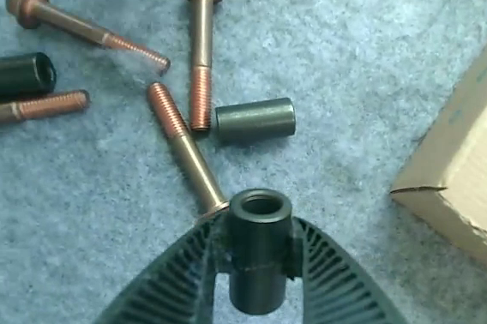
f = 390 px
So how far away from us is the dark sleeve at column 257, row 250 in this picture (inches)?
4.2

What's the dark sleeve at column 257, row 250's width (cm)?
1.9

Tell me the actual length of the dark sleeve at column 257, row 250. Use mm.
38

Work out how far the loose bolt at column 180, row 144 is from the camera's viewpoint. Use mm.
173

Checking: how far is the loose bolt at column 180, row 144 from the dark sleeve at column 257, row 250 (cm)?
8.2

